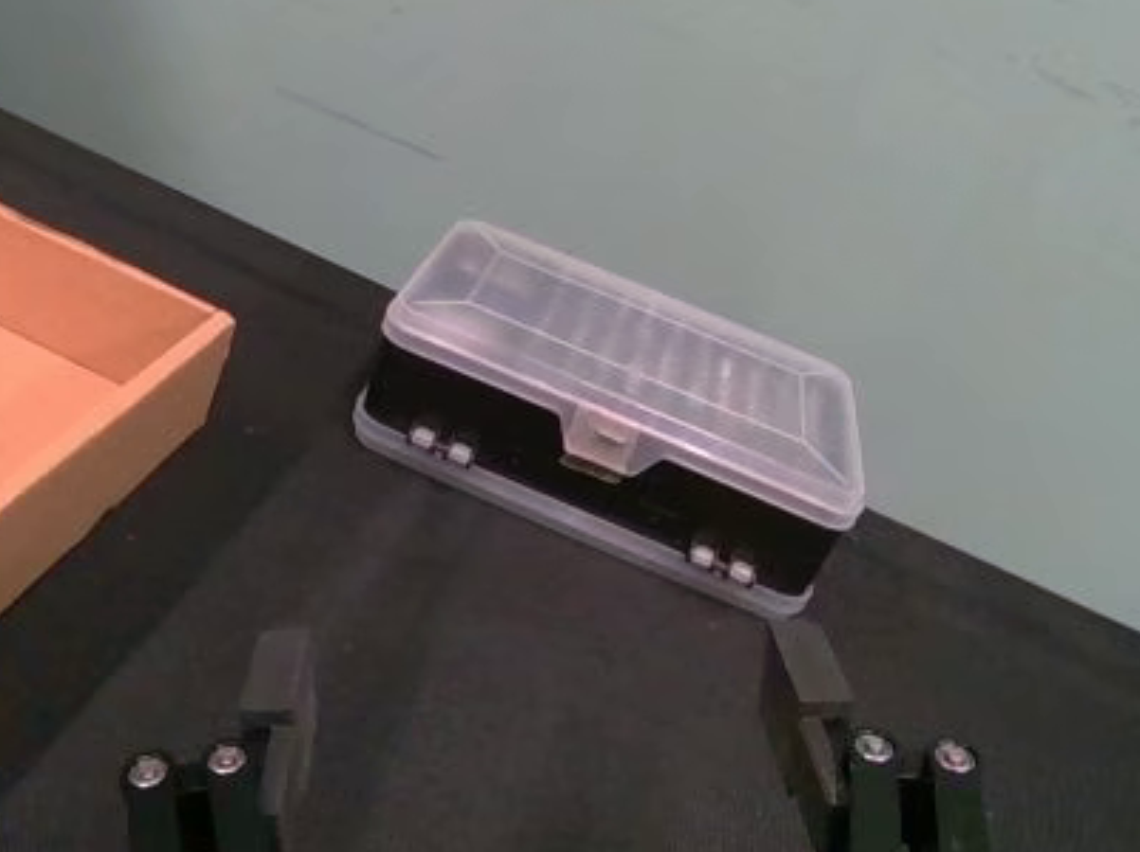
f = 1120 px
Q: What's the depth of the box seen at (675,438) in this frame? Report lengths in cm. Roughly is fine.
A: 33 centimeters
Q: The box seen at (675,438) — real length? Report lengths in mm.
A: 149 millimeters
